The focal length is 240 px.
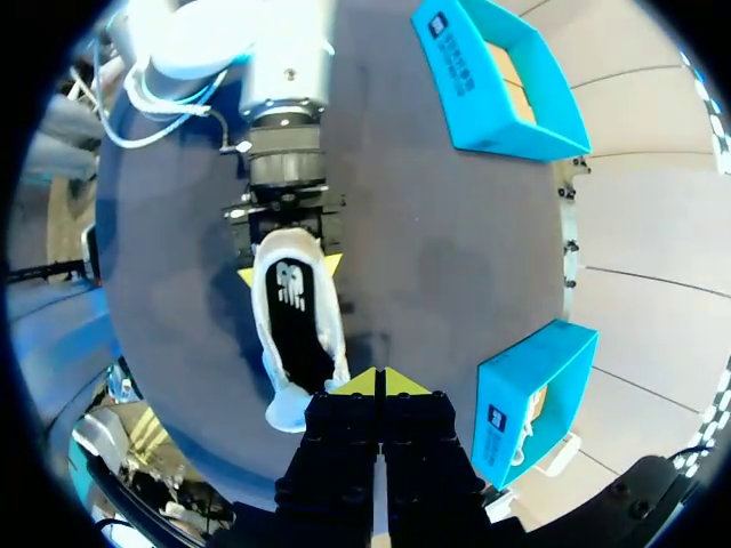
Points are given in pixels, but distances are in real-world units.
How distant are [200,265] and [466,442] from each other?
66.2 cm

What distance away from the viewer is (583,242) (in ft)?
5.171

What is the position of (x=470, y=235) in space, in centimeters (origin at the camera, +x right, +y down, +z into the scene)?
(14.9, -7.6, 38.1)

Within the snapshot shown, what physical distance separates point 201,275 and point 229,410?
218 millimetres

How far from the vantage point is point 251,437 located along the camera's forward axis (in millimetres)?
307

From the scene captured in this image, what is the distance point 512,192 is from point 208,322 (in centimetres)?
56.8

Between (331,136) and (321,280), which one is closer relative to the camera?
(321,280)

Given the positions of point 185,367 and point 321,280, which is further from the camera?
point 185,367

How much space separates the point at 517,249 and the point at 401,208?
0.869ft

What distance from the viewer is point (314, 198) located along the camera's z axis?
23.1 centimetres

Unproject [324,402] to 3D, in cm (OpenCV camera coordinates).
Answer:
(-2.2, 4.7, 8.4)

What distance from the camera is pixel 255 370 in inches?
11.75

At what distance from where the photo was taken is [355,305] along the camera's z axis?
0.334 m

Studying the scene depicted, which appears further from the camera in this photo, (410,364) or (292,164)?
(410,364)

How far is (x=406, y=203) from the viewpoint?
337 millimetres

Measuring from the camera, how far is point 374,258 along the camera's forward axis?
1.094 ft

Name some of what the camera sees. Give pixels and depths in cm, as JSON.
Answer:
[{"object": "dark insole", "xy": [291, 301], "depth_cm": 26.6}]

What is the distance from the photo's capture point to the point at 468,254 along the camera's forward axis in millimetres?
385
